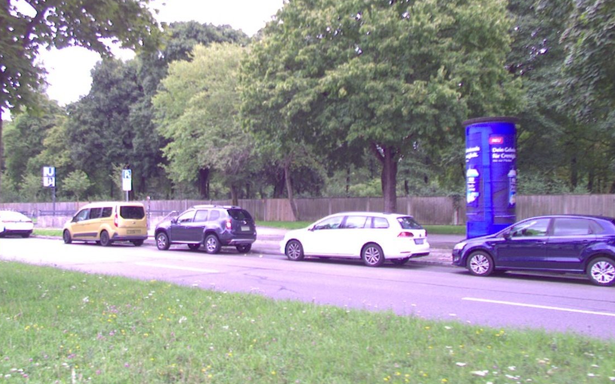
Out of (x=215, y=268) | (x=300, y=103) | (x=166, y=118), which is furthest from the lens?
(x=166, y=118)

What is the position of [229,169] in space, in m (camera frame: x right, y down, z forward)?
(-5.02, -1.37, 34.94)

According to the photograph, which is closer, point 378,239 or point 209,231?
point 378,239

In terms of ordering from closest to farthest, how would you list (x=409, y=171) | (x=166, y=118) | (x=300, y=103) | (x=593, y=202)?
(x=300, y=103) < (x=593, y=202) < (x=166, y=118) < (x=409, y=171)

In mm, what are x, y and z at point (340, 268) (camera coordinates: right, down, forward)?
(897, 2079, 15508)

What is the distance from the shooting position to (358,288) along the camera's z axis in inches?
418

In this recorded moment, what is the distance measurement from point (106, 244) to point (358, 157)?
44.8 ft

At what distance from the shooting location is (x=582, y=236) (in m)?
12.1

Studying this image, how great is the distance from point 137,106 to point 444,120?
46.3m

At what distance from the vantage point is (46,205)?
64752 millimetres

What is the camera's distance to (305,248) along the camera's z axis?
1627cm

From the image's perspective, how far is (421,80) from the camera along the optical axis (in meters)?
23.6

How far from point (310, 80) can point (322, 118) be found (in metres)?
4.04

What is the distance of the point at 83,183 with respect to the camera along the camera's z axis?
180 feet

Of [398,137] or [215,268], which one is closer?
[215,268]

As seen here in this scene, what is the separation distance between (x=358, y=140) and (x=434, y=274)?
314 inches

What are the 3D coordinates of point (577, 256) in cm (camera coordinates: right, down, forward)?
(561, 132, 1209)

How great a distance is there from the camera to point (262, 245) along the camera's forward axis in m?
23.2

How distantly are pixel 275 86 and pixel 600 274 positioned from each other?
1404 centimetres

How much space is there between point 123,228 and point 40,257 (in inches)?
183

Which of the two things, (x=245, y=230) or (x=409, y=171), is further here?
(x=409, y=171)

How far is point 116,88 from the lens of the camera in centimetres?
5910

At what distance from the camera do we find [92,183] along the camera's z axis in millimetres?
67195
